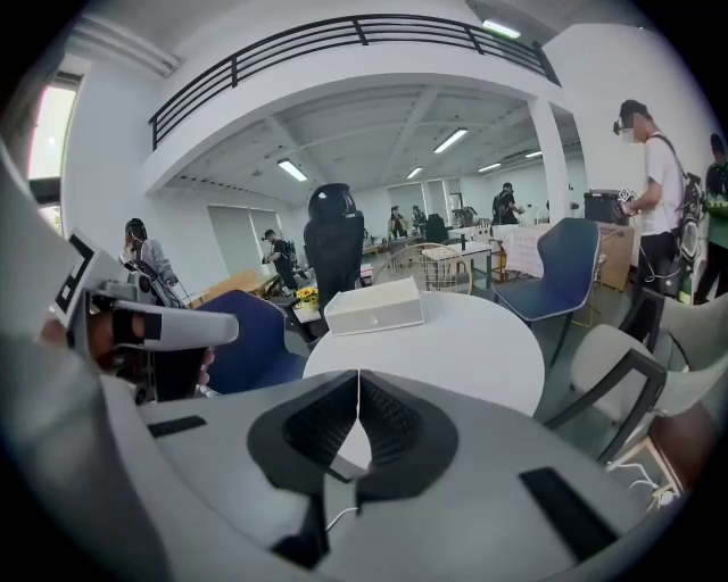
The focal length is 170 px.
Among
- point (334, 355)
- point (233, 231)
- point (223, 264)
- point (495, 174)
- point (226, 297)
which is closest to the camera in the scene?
point (334, 355)

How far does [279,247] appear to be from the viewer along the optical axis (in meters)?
2.927

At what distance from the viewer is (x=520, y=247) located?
47.78 inches

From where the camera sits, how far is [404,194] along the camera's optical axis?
199.85 inches

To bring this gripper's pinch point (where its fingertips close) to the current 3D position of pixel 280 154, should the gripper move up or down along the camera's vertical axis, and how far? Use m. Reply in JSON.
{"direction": "up", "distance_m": 2.325}

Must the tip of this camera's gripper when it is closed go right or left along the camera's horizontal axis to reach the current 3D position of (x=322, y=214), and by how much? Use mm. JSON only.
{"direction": "left", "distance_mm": 175}

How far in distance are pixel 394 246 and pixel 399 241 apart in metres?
0.162

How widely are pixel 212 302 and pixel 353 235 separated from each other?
2.459ft

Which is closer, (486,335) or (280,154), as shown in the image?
(486,335)

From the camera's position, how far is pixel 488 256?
159.7cm

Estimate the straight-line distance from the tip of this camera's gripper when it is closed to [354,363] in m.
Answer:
0.260

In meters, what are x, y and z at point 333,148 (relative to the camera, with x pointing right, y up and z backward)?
(-0.561, 2.697, -2.740)

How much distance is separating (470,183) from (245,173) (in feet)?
20.361

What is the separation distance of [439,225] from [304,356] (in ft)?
15.768

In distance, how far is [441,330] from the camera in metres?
0.360

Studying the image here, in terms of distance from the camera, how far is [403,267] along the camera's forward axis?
4021mm

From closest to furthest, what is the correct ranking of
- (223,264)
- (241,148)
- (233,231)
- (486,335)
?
1. (486,335)
2. (241,148)
3. (223,264)
4. (233,231)

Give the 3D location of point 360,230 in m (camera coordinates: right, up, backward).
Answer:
(-0.018, 0.338, -0.964)

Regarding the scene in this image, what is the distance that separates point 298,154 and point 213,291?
2.794 metres

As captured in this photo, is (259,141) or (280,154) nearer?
(259,141)

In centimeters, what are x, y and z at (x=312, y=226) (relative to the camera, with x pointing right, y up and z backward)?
(-20.7, 25.2, -66.3)

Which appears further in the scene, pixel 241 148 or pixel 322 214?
pixel 241 148

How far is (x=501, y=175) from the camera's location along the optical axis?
4.091 meters

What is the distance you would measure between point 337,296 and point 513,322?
1.533 ft

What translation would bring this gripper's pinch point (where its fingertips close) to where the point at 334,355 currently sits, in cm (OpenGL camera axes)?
(-5.8, -10.3, -27.6)

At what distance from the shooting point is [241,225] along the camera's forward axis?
3504mm

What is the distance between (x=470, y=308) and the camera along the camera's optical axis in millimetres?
399
